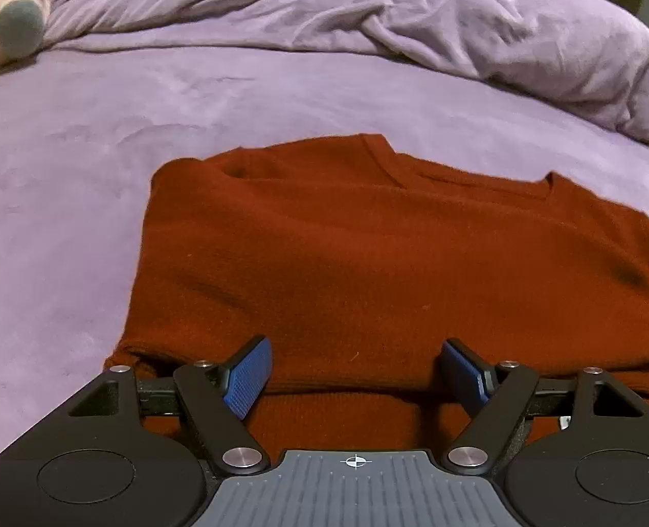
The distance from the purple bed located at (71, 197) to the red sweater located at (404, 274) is 23 cm.
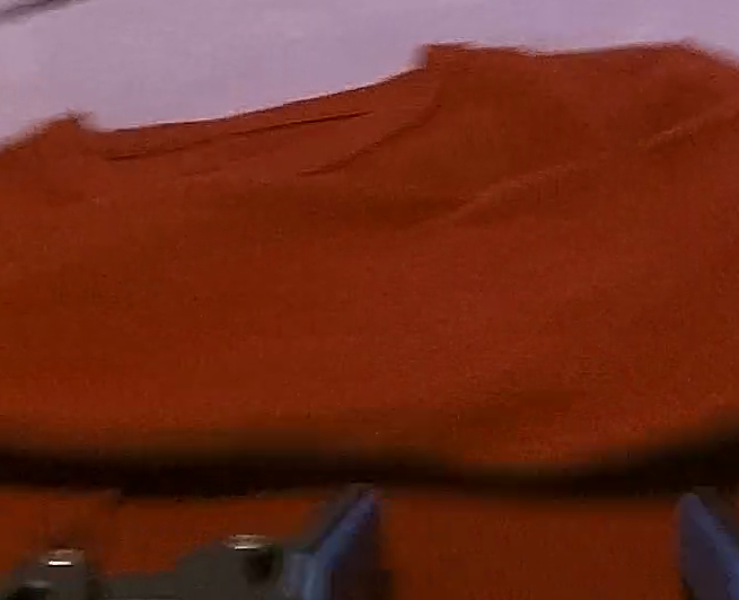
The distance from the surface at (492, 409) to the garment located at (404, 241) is 8 cm.
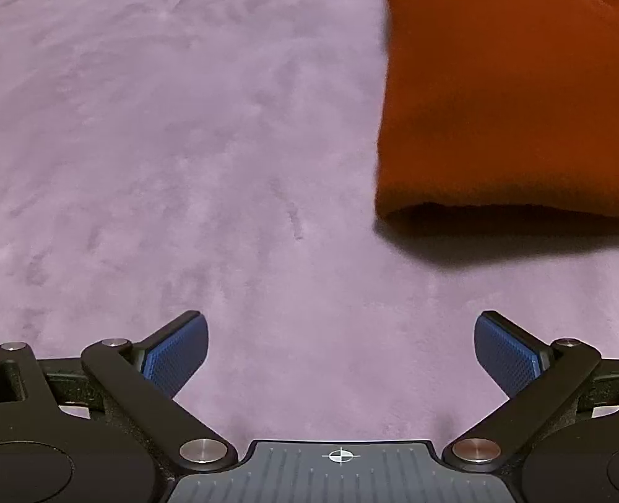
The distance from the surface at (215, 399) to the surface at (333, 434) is 6 cm.
